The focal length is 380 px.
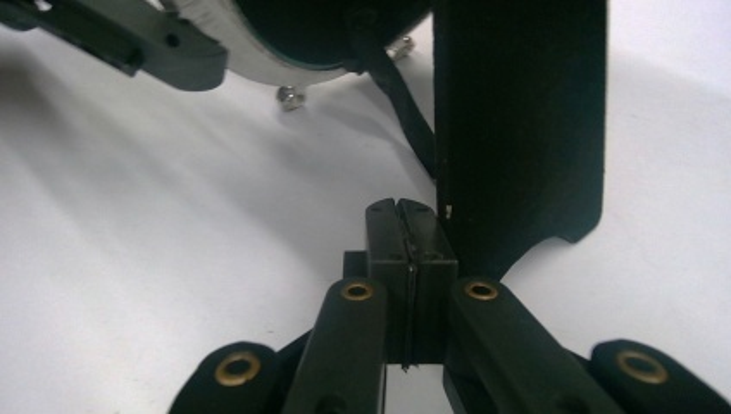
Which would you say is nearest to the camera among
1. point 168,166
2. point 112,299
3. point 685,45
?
point 112,299

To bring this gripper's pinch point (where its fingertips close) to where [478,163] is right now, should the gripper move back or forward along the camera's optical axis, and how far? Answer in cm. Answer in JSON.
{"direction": "back", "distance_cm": 2.5}

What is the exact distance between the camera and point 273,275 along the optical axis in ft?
0.395

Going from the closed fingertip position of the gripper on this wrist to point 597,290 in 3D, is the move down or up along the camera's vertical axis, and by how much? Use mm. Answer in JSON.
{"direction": "down", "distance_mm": 20}

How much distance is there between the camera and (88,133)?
0.152 metres

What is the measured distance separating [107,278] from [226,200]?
0.044 m

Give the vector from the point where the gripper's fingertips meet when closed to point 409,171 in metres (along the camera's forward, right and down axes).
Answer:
(0.029, 0.008, -0.020)

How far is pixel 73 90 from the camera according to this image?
165mm

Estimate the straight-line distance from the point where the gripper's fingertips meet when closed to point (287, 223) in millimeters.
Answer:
40

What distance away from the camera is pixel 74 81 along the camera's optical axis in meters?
0.167

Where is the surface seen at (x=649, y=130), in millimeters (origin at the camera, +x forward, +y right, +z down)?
(151, 115, -31)

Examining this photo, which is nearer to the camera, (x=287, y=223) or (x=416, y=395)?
(x=416, y=395)

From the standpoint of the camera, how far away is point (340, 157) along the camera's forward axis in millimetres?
145

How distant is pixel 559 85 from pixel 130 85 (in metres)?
0.173

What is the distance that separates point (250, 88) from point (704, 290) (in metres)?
0.182

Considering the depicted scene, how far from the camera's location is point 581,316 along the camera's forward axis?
11.2 centimetres

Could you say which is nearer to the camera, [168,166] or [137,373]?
[137,373]

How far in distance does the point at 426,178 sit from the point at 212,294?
0.273 ft

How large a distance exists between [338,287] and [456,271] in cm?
2.3

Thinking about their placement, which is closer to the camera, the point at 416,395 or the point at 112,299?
the point at 416,395

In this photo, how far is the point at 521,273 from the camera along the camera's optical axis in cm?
11.9

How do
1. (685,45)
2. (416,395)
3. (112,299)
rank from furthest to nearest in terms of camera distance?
1. (685,45)
2. (112,299)
3. (416,395)

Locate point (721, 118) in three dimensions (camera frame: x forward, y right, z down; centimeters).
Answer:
(15.4, 14.7, -3.6)

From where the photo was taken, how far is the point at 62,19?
0.086 metres

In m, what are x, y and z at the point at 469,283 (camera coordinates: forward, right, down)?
(0.070, 0.020, 0.014)

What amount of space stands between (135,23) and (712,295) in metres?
0.178

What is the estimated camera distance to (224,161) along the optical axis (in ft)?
0.473
